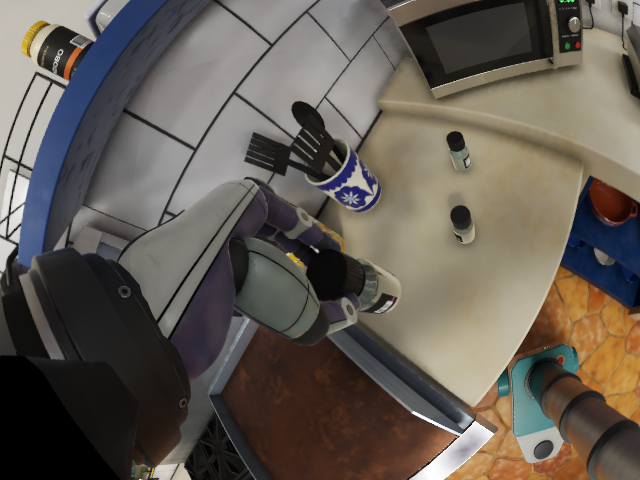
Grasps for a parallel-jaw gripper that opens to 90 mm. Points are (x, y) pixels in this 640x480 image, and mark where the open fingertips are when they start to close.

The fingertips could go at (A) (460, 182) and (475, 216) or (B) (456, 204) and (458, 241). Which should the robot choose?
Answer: B

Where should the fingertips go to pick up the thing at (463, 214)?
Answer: [[447, 226], [476, 217]]

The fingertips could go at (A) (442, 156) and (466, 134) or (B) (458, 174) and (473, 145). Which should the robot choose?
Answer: A

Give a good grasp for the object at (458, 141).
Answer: [[445, 150], [469, 144]]

